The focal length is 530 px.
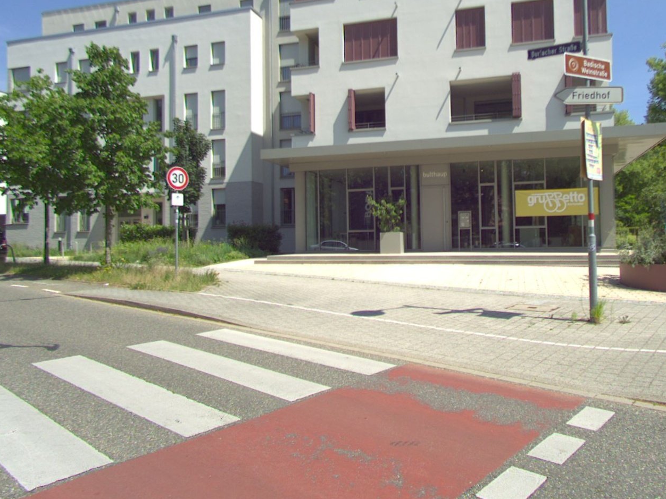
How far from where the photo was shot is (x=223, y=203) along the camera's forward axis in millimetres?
31806

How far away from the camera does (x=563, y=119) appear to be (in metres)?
19.4

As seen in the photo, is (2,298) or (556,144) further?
(556,144)

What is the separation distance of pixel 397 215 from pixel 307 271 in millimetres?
4897

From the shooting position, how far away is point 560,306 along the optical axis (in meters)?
9.08

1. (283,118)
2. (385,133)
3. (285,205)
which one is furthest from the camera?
(285,205)

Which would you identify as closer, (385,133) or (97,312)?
(97,312)

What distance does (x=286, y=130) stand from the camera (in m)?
32.0

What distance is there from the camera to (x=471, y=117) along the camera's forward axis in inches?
920

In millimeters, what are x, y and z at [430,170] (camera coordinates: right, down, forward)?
(3942, -3093, 21130)

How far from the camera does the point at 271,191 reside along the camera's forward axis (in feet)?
105

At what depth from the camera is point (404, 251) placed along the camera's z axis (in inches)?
837

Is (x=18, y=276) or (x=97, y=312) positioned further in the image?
(x=18, y=276)

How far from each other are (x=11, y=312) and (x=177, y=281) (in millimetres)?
3776

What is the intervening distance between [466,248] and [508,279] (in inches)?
281

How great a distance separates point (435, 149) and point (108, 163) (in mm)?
11032

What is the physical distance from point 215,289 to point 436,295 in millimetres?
5220

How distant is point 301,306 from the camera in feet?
32.6

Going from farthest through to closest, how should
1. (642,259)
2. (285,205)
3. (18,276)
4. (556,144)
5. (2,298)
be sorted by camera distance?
(285,205) > (556,144) > (18,276) > (2,298) > (642,259)

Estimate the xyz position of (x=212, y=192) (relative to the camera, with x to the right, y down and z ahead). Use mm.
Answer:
(-7075, -3298, 32000)

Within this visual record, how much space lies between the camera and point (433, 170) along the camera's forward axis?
2108 centimetres

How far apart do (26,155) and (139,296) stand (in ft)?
28.8

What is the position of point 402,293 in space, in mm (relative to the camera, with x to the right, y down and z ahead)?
(1535, 935, 11553)
